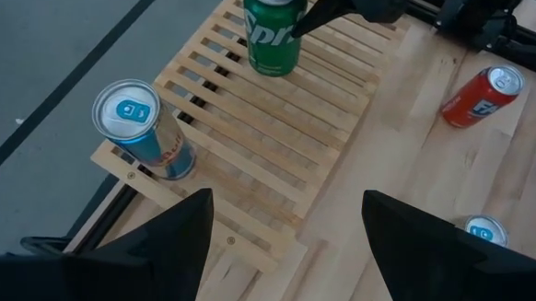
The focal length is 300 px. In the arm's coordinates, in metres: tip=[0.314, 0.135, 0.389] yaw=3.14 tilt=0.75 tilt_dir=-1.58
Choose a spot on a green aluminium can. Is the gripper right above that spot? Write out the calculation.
Green aluminium can: at (275, 4)
Going straight down, the gripper lands at: (276, 256)
Error right in the picture ≈ -0.002 m
Error up in the picture ≈ 0.213 m
Picture right, in the arm's axes = (cos(yaw), sin(yaw)) = (cos(3.14), sin(3.14)) = (-1.000, 0.002)
Picture up, in the arm's axes = (-sin(yaw), cos(yaw)) = (-0.002, -1.000)
Move = error right × picture right + error up × picture up = -0.002 × (-1.000, 0.002) + 0.213 × (-0.002, -1.000) = (0.002, -0.213) m
New position = tip + move = (0.314, 0.135) + (0.002, -0.213) = (0.316, -0.078) m
Distance to move = √(0.002² + (-0.213)²) = 0.213 m
Lined up (within 0.02 m)? 0.213 ≥ 0.02, so no
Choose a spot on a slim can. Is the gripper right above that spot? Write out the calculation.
Slim can: at (134, 120)
Going straight down, the gripper lands at: (276, 256)
Error right in the picture ≈ -0.111 m
Error up in the picture ≈ 0.086 m
Picture right, in the arm's axes = (cos(yaw), sin(yaw)) = (cos(3.14), sin(3.14)) = (-1.000, 0.002)
Picture up, in the arm's axes = (-sin(yaw), cos(yaw)) = (-0.002, -1.000)
Move = error right × picture right + error up × picture up = -0.111 × (-1.000, 0.002) + 0.086 × (-0.002, -1.000) = (0.111, -0.086) m
New position = tip + move = (0.314, 0.135) + (0.111, -0.086) = (0.425, 0.049) m
Distance to move = √(0.111² + (-0.086)²) = 0.140 m
Lined up (within 0.02 m)? 0.140 ≥ 0.02, so no
